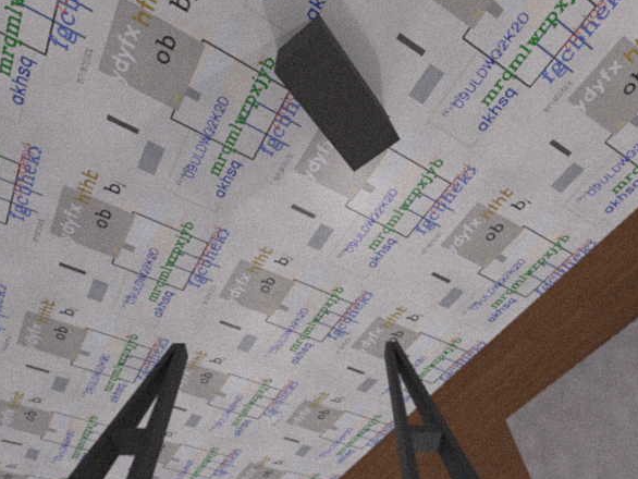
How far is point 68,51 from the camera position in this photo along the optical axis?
300 mm

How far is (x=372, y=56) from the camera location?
0.308m

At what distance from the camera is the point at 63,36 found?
0.295m

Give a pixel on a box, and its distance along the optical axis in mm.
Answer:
(334, 94), 260 mm

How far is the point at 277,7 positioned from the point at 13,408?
51.9 centimetres

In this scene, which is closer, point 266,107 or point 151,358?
point 266,107

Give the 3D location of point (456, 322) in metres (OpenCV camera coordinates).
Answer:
(0.145, 0.088, 0.459)

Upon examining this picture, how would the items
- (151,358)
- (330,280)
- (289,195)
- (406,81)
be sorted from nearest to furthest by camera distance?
(406,81) < (289,195) < (330,280) < (151,358)

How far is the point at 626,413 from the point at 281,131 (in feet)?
5.111

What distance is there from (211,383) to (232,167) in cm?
26.9

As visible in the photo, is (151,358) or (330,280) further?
(151,358)

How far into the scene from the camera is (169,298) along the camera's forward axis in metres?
0.424

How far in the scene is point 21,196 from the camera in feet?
1.173

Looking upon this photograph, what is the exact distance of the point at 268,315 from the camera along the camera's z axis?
1.447 ft

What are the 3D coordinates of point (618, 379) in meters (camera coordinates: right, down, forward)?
(0.986, 0.460, 1.416)

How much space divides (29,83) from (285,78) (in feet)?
0.626

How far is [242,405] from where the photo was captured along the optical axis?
520mm

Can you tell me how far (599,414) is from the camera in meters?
1.425
